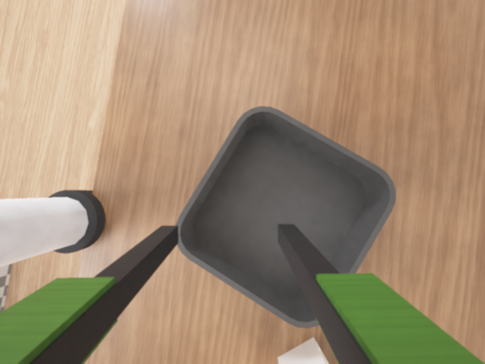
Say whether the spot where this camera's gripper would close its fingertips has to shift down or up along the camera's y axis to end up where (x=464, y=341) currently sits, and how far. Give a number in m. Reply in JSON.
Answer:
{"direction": "down", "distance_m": 0.174}

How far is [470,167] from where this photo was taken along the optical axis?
0.945 ft

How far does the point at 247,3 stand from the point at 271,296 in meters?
0.425

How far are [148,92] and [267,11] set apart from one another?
22.0cm

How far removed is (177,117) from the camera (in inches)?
12.23

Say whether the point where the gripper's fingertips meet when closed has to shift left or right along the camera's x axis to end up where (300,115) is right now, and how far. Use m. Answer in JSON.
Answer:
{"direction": "right", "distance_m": 0.097}

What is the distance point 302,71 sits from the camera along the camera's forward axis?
1.004 feet

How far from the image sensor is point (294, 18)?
311 mm

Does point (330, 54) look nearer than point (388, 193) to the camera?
No

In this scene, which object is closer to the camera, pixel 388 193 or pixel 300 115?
pixel 388 193

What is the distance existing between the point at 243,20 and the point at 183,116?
174mm

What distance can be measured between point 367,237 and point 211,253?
197 millimetres

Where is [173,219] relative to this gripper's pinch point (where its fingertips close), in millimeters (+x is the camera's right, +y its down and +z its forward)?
(-91, 15, 140)

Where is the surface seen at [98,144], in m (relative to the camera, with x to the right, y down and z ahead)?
(-0.762, -0.199, 1.088)

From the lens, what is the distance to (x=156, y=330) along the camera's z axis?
0.968ft

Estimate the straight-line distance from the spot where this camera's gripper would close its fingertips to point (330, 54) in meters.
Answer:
0.306

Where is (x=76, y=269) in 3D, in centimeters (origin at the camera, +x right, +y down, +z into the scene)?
(-85.8, 45.1, 105.7)

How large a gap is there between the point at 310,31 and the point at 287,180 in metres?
0.227

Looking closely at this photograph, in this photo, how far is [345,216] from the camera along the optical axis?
289mm

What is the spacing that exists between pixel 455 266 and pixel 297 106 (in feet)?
1.019

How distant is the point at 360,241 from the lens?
24.7 centimetres

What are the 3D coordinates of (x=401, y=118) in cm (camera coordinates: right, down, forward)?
(23.0, -9.2, 29.6)

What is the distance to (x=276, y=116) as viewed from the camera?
254 millimetres

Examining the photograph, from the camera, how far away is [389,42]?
30.3 cm
